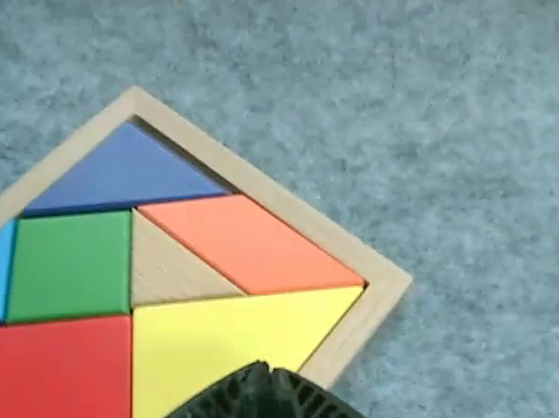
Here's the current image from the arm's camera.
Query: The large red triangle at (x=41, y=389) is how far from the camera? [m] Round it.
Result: 0.15 m
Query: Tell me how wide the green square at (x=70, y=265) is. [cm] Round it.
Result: 3 cm
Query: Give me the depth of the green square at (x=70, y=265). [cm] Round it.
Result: 16 cm
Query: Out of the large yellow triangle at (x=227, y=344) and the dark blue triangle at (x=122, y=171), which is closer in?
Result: The large yellow triangle
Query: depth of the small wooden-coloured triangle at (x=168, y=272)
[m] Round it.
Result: 0.16 m
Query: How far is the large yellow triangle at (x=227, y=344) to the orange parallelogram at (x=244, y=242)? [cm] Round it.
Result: 3 cm
